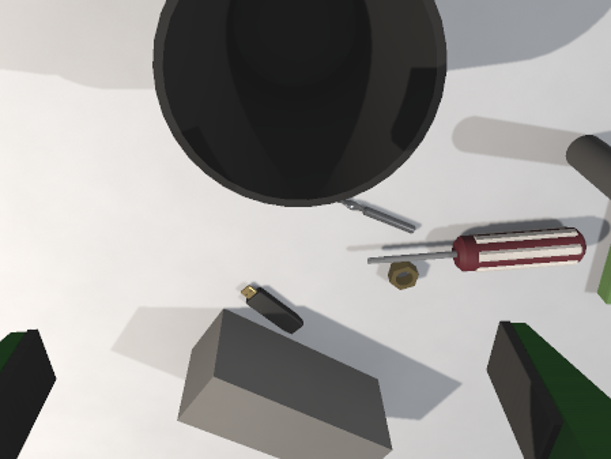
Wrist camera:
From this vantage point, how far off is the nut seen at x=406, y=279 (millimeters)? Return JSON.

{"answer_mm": 314}

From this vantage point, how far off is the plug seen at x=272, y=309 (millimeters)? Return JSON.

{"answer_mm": 320}

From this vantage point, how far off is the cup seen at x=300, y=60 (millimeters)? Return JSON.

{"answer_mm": 237}

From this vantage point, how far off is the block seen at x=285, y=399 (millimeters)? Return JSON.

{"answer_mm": 299}

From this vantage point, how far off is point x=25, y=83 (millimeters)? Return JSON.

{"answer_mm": 241}

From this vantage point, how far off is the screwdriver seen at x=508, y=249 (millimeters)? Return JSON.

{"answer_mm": 285}

